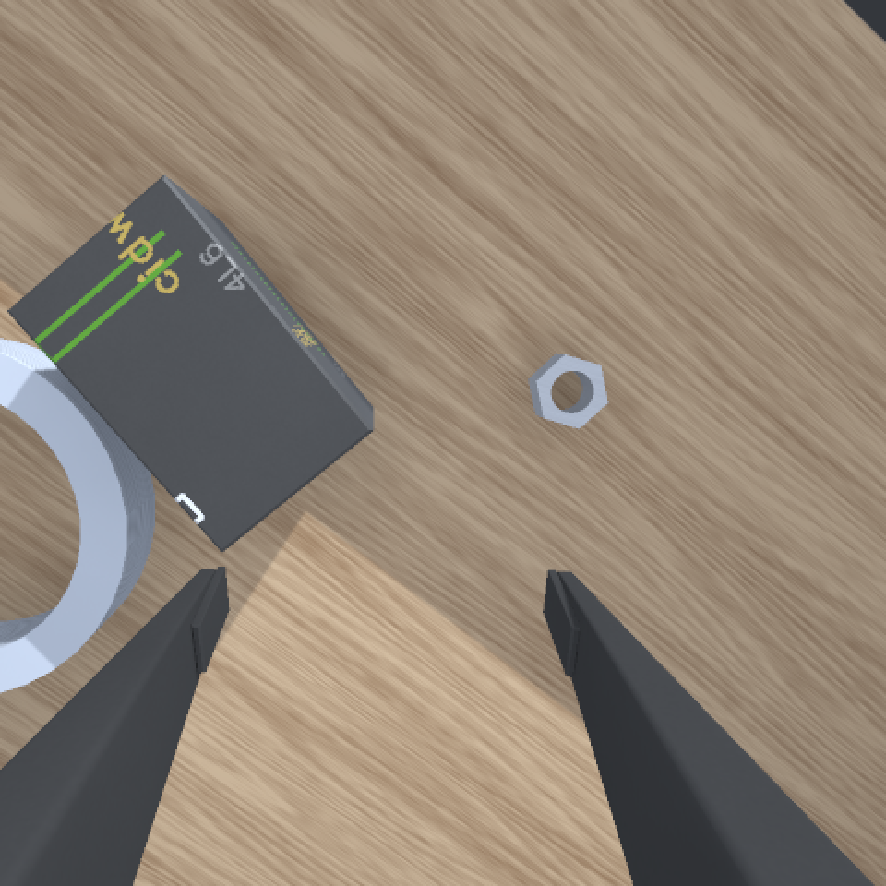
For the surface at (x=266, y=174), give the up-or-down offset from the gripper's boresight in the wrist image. up 7.6 centimeters
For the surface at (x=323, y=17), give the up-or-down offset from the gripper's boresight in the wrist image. up 11.7 centimeters
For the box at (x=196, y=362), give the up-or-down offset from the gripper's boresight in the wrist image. up 3.7 centimeters
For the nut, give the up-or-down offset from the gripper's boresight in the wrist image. up 1.4 centimeters
